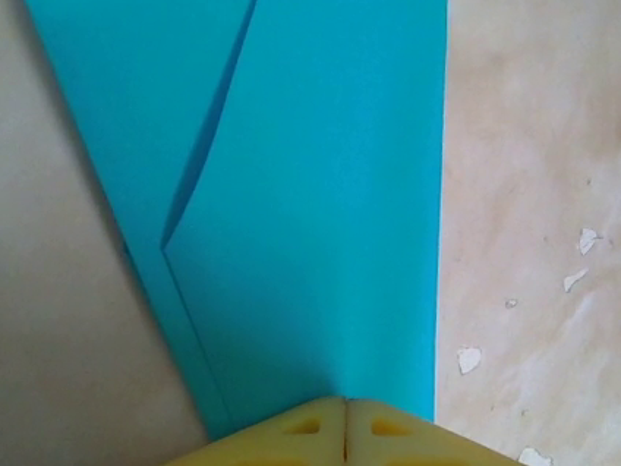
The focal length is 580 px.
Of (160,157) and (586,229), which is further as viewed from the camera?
(586,229)

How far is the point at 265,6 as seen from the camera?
0.076m

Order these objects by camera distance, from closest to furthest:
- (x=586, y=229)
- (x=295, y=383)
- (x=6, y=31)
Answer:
1. (x=6, y=31)
2. (x=295, y=383)
3. (x=586, y=229)

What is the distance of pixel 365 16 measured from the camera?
0.086 metres

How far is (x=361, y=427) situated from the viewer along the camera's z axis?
0.265 feet

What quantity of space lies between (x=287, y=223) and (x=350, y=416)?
30mm

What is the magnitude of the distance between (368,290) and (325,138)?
0.026 metres

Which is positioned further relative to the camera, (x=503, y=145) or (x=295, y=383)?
(x=503, y=145)

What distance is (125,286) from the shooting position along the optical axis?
72 mm

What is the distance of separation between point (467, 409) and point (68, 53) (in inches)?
3.84

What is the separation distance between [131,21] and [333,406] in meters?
0.060

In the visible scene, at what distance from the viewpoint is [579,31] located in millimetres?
122

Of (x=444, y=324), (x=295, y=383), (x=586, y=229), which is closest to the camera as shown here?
(x=295, y=383)

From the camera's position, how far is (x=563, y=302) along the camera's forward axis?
0.441 feet

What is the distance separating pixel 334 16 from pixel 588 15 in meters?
0.072

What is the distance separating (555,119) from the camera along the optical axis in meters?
0.122

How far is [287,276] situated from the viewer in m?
0.083

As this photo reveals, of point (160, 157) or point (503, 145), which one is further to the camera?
point (503, 145)

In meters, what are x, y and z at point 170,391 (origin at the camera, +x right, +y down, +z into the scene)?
(-0.018, 0.021, 0.078)

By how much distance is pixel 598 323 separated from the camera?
0.146m

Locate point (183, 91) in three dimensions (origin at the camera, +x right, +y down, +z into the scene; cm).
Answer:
(-1.6, -1.7, 7.1)

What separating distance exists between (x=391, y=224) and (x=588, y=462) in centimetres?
10.8

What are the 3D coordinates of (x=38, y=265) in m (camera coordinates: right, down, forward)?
(-0.030, 0.004, 0.066)
